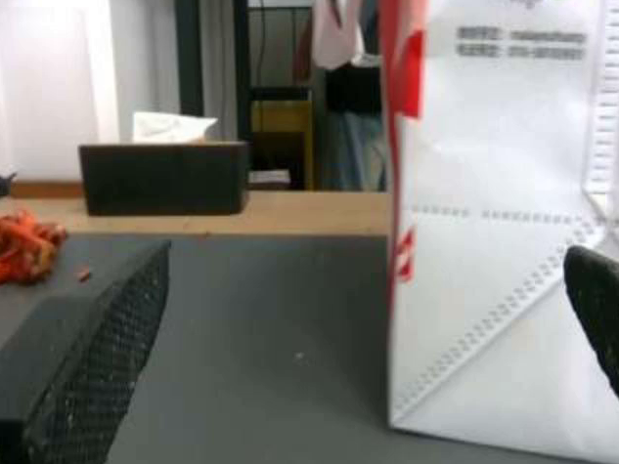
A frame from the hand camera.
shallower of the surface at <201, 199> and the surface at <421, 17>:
the surface at <421, 17>
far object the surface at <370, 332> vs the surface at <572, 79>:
the surface at <370, 332>
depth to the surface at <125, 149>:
69.4 cm
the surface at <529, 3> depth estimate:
21.3 cm
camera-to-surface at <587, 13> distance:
20.9 cm
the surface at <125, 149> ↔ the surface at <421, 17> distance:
57.0 cm
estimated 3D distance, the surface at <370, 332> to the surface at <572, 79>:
21.1 cm
